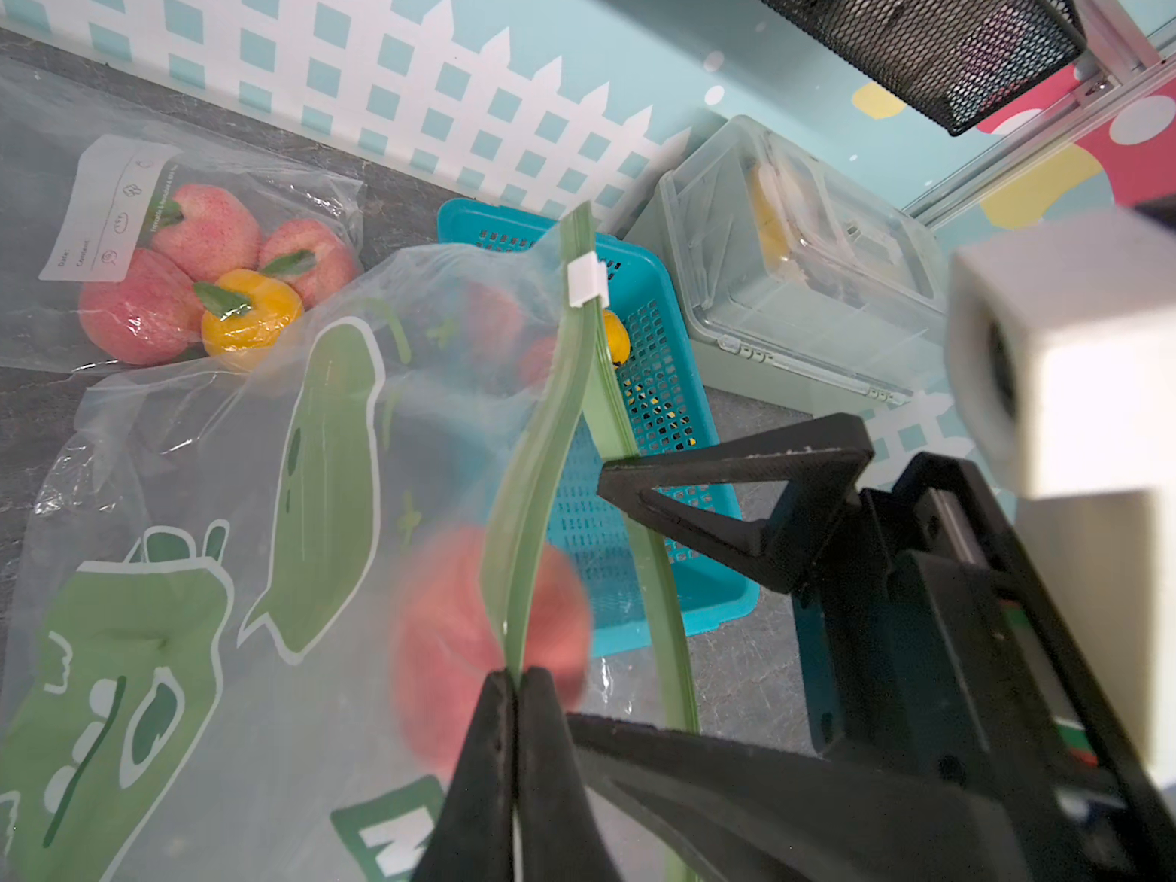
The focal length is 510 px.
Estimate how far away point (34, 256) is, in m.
0.37
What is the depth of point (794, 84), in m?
0.57
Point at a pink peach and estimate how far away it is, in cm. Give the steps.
Pixel: (210, 244)
Edges: (183, 269), (237, 199)
Size in the image = √((237 − 183)² + (269 − 199)²) = 88 px
Physical size ≈ 6.7 cm
Depth = focal length × physical size / size in the image = 510 × 6.7 / 88 = 38.8 cm
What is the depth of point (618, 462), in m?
0.16
